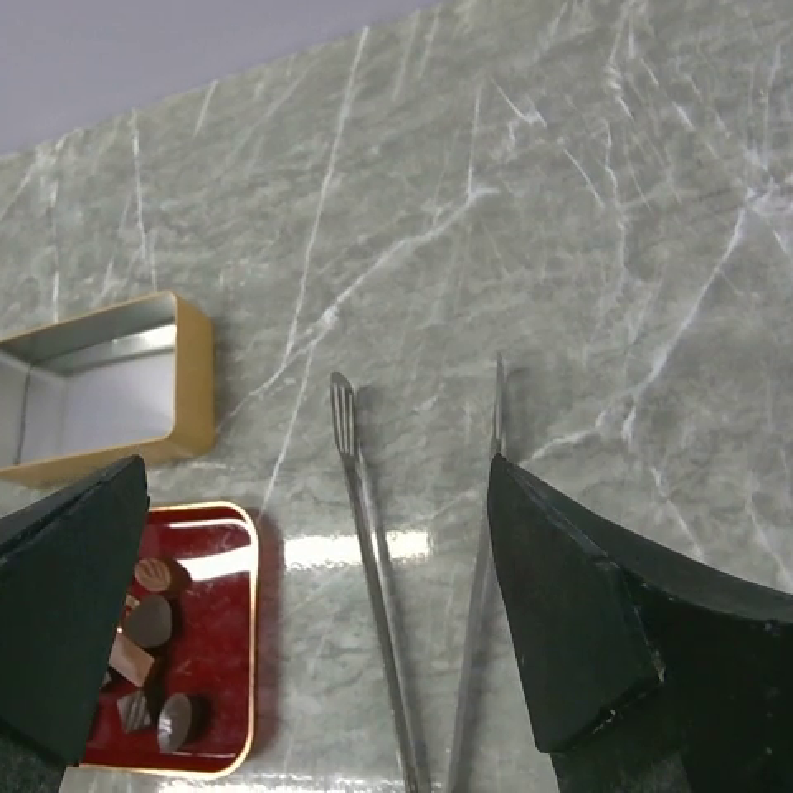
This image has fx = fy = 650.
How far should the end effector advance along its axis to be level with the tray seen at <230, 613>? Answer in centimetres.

About 8.4 centimetres along the axis.

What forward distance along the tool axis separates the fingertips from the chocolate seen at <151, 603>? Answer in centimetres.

9.0 centimetres forward.

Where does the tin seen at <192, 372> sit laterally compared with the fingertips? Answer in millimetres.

Just about 101 millimetres left.

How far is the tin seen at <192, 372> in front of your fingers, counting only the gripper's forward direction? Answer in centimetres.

About 23.1 centimetres, forward only.

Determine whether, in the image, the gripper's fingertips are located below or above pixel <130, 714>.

The gripper's fingertips appear above pixel <130, 714> in the image.

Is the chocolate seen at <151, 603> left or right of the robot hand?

Left, that's it.

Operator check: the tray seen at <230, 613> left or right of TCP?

Left, no doubt.

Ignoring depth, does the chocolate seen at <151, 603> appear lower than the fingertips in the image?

Yes.

